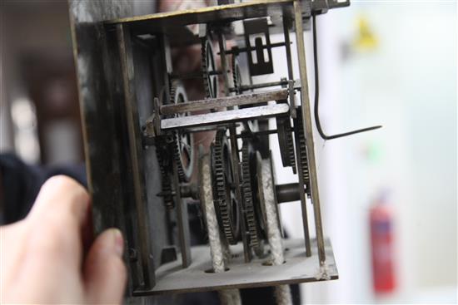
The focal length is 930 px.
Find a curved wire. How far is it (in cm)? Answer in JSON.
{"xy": [317, 95], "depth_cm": 50.5}
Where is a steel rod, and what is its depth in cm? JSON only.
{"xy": [134, 154], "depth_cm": 46.0}
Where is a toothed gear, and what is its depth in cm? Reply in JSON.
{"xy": [225, 189], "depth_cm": 47.1}
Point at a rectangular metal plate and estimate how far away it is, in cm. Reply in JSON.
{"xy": [242, 270], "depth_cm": 47.2}
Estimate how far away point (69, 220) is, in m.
0.393
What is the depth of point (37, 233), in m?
0.382
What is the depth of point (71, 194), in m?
0.408
